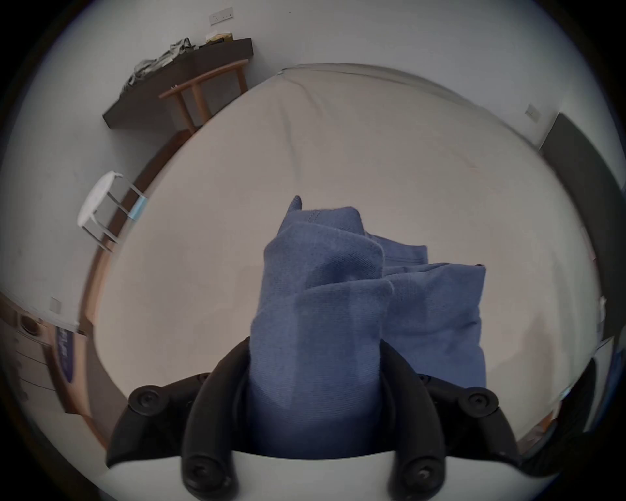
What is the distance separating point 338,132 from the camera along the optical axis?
29.9 centimetres

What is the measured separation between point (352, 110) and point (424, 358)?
1.583ft

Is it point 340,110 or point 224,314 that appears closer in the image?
point 224,314

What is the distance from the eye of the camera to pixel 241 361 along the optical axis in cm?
7.2

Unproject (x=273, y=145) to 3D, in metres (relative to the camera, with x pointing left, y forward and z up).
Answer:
(0.069, 0.284, 0.184)

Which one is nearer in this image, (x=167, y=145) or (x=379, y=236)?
(x=379, y=236)

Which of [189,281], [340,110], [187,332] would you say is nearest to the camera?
[187,332]

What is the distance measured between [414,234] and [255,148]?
0.286m

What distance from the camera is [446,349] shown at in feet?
0.391

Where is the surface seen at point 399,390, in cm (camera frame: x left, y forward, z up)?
(-3.3, 5.2, -5.3)

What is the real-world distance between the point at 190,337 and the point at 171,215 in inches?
7.28

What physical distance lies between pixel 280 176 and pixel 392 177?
162mm

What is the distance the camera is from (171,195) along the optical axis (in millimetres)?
250

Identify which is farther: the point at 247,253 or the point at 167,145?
the point at 167,145

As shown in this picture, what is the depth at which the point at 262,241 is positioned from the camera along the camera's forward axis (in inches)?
7.89

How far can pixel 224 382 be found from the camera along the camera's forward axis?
5.5cm

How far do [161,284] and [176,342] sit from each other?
7.8cm

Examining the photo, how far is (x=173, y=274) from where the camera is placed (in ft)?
0.611

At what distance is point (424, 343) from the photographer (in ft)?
0.411

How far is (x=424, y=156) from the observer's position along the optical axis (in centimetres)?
27.0

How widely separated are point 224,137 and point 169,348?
0.390m

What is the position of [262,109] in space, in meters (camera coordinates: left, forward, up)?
(0.128, 0.369, 0.360)

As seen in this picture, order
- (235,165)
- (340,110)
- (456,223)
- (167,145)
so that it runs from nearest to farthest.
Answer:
(456,223) < (235,165) < (340,110) < (167,145)
